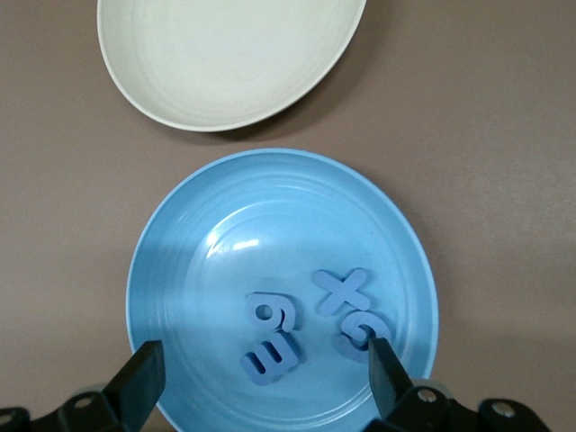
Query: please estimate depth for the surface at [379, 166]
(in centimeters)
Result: 22.8 cm
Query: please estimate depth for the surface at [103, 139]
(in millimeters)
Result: 284 mm
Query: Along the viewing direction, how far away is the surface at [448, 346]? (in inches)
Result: 8.3 in
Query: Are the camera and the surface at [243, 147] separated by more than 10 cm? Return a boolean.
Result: true
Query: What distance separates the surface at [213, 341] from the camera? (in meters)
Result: 0.244 m
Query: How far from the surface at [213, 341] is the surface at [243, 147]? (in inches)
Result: 5.5 in
